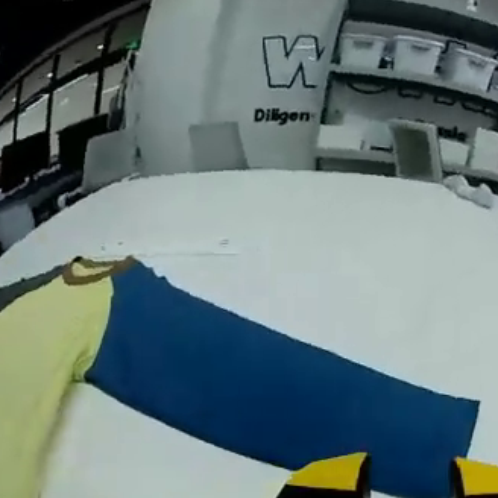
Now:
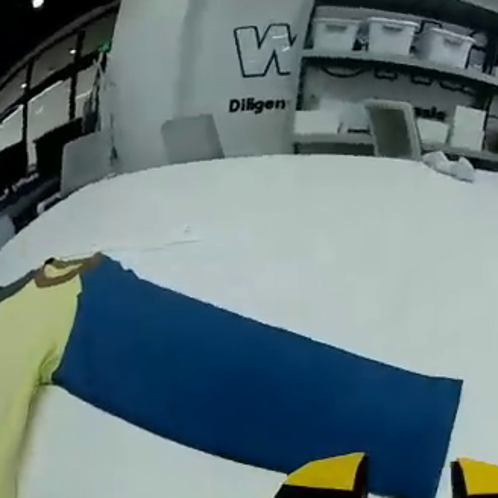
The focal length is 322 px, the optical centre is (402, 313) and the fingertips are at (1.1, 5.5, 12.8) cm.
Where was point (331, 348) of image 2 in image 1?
[354, 364]
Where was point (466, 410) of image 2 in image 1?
[482, 429]
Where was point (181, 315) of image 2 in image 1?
[211, 323]
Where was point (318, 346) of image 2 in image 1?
[341, 361]
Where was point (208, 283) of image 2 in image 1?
[234, 292]
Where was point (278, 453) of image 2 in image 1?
[303, 457]
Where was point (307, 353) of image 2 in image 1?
[330, 366]
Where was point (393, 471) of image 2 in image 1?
[408, 480]
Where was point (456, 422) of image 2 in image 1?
[472, 441]
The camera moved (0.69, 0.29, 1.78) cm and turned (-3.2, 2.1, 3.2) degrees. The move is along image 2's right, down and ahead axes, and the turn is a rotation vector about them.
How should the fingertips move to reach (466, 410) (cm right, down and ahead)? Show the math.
Same point in image 1: (482, 429)
Lens distortion: small
With the camera's turn undone = (482, 429) rotated by (3.2, -2.1, -3.2) degrees = (474, 404)
Disparity in x = 474 − 466 = 8 px, too small to triangulate
Depth ≈ 19.2 cm
Right of the camera ≈ 4.0 cm
Down from the camera ≈ 6.1 cm
From the fingertips = (right, down, depth) − fingertips = (4.0, 6.1, 19.2) − (1.1, 5.5, 12.8) = (2.9, 0.6, 6.4) cm
Would closing now pinch that exact spot? no
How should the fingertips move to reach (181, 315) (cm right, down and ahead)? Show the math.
Same point in image 1: (211, 323)
Lens distortion: too large to triangulate
Depth ≈ 22.1 cm
Right of the camera ≈ -18.3 cm
Down from the camera ≈ 0.1 cm
From the fingertips = (right, down, depth) − fingertips = (-18.3, 0.1, 22.1) − (1.1, 5.5, 12.8) = (-19.4, -5.4, 9.3) cm
Would closing now pinch that exact spot? no
